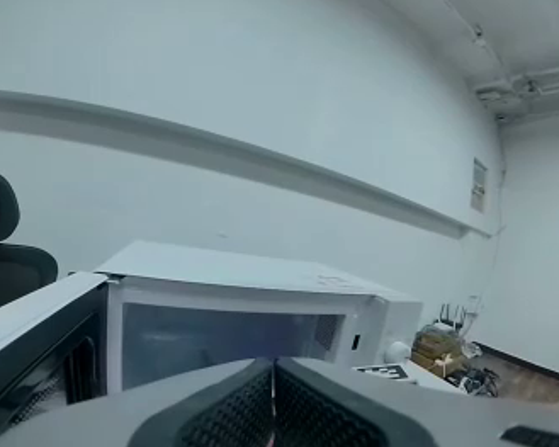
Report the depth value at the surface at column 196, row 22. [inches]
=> 43.6 in.
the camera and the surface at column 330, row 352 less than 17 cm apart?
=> No
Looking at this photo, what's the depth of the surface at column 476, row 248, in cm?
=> Its depth is about 277.2 cm.
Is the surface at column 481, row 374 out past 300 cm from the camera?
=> No
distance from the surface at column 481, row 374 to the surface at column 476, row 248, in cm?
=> My estimate is 164.7 cm.
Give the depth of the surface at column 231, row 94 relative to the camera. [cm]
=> Its depth is about 122.2 cm.
